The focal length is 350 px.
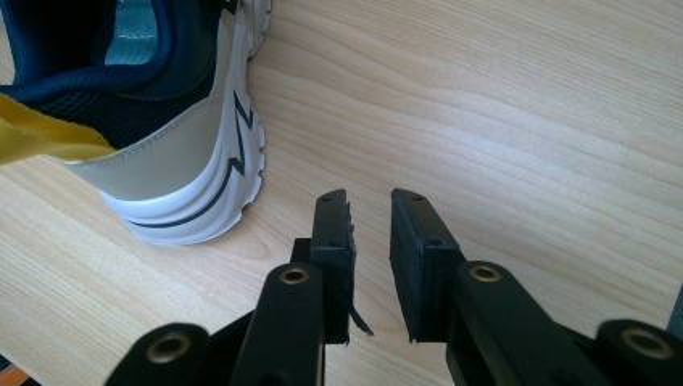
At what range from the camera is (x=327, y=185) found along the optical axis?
0.191 metres

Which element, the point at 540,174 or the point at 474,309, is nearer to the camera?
the point at 474,309

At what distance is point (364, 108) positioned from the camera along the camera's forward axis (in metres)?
0.197

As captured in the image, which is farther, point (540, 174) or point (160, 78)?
point (540, 174)

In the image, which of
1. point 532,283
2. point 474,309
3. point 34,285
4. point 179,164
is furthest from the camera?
point 34,285

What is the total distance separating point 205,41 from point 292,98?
66 mm

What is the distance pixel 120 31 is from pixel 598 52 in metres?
0.239

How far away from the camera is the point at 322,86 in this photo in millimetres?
204

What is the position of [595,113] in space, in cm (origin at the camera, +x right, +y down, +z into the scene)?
(13.2, -4.1, 18.0)

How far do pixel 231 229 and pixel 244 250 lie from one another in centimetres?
1.4

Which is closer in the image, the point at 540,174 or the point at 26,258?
the point at 540,174

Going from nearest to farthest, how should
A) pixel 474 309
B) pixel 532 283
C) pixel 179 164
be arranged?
pixel 474 309 → pixel 179 164 → pixel 532 283

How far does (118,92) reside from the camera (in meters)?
0.110

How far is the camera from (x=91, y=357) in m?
0.189

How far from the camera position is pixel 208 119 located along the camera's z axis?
6.02 inches

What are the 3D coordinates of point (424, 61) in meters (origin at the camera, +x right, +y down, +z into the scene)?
(0.047, -0.074, 0.198)

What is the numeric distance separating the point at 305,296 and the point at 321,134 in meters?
0.142

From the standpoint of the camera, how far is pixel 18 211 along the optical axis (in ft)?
0.699

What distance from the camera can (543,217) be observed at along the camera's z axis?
17.4 centimetres

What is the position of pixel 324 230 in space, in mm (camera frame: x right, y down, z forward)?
(-4, 9, 86)

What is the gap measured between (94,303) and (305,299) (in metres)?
0.189

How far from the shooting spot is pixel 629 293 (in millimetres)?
162
